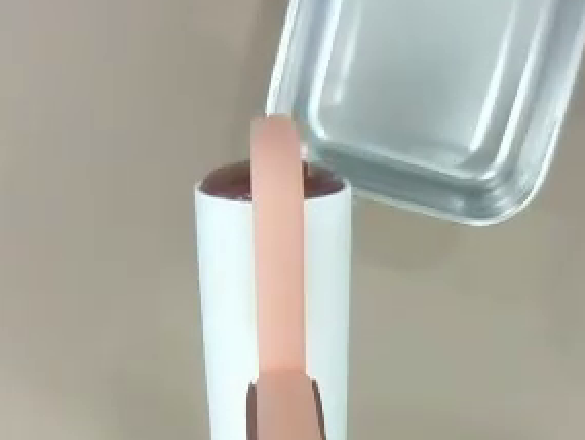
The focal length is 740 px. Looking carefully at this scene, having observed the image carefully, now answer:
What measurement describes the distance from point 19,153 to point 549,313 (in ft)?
1.05

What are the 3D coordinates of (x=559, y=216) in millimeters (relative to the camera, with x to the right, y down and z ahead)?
(142, -5, 382)

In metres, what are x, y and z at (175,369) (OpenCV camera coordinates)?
(-0.071, 0.088, 0.438)

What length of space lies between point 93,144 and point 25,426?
19.8 centimetres

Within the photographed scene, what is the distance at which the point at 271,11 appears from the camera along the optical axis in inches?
15.21

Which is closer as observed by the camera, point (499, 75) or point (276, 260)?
point (276, 260)

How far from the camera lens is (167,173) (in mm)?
413

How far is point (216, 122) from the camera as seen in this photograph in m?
0.40

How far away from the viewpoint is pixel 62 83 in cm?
41.3

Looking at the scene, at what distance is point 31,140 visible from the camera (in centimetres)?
42.3

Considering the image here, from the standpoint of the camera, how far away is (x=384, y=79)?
15.07 inches

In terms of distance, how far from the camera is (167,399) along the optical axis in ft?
1.45

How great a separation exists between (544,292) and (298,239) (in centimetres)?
25.9

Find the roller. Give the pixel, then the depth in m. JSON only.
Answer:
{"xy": [274, 297], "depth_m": 0.173}

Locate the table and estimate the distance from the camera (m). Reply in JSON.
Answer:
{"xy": [5, 245], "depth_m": 0.440}

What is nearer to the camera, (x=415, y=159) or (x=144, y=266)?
(x=415, y=159)

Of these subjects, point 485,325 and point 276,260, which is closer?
point 276,260

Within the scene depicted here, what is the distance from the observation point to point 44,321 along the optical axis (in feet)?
1.47

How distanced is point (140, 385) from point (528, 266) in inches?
9.49
